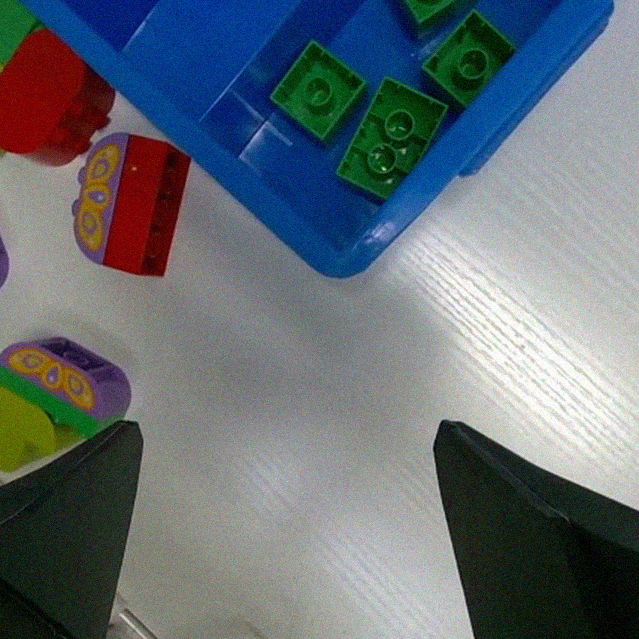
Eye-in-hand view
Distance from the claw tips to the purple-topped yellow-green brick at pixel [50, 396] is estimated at 0.187 m.
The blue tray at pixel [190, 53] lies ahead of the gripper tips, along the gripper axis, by 0.221 m.
